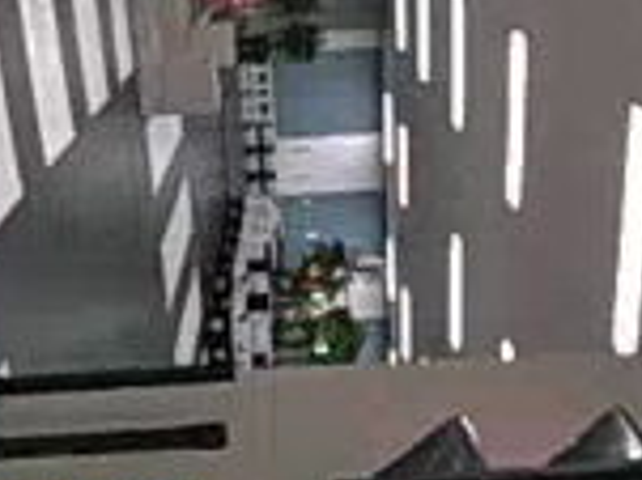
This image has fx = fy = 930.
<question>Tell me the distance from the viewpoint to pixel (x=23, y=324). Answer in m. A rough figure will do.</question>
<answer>3.59 m</answer>
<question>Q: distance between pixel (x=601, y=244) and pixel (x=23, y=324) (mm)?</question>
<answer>2952 mm</answer>
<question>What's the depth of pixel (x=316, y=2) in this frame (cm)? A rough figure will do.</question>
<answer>1383 cm</answer>
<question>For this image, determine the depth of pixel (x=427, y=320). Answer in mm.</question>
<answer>11044 mm</answer>
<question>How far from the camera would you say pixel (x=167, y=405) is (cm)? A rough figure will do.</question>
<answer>304 cm</answer>
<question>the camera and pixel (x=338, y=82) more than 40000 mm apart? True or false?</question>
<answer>False</answer>
